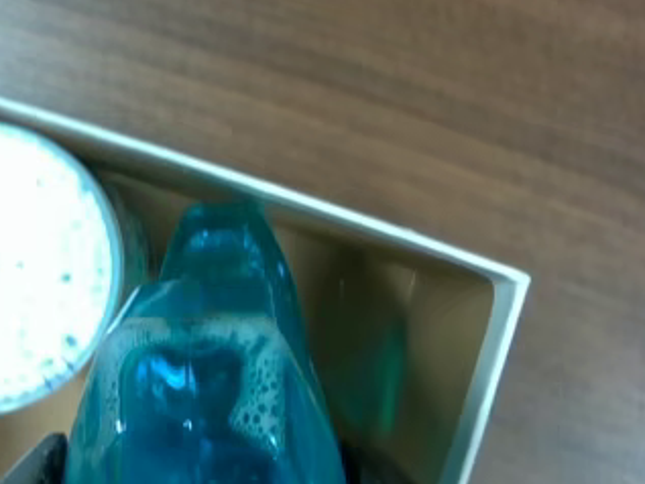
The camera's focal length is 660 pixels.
In this picture, how far from the camera is the surface at <78, 247> in mm? Number only.
=> 175
how far between the surface at <125, 104> and the surface at <381, 137>
Measure in mm. Number only.
=> 103
Of the surface at <324, 458> and the surface at <125, 104>, is the latter farther from the camera? Write 1 for yes and 0 for no.
=> 1
Identify whichever of the surface at <538, 456> and the surface at <204, 348> lies farther from the camera.
=> surface at <538, 456>
The surface at <381, 137> — depth in mm? Number only.
=> 267
Is the surface at <438, 114> less than 200 millimetres away from where the picture was taken? Write 1 for yes and 0 for no.
=> 0
How much is the distance from the surface at <204, 348> to the surface at <78, 247> in mm? Number only.
=> 106
